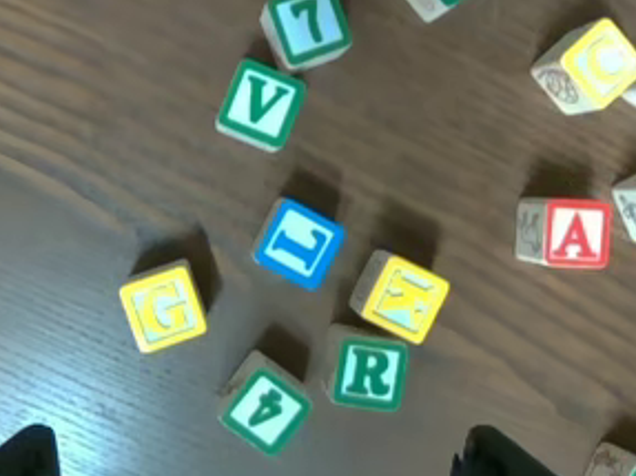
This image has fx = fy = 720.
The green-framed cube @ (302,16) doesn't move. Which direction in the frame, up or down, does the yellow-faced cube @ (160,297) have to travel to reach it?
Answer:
Up
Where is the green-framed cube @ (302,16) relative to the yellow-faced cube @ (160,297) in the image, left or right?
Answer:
Right
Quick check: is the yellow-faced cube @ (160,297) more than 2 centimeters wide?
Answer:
Yes
